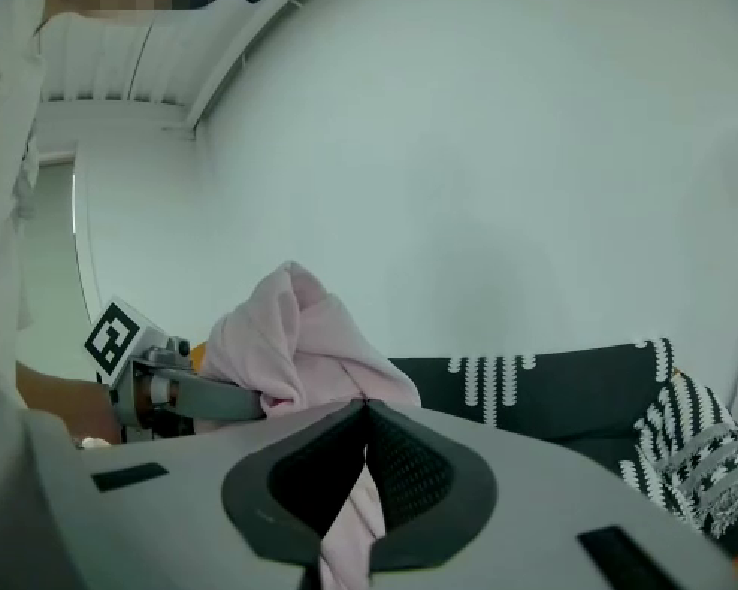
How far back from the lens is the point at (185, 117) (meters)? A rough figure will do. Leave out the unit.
1.27

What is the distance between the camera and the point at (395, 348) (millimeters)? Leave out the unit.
968

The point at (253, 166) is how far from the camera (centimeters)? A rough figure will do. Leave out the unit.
117

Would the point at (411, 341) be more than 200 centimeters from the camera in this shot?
nope

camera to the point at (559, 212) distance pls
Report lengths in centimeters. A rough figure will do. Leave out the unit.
55

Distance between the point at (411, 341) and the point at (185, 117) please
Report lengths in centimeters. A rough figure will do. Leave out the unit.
245

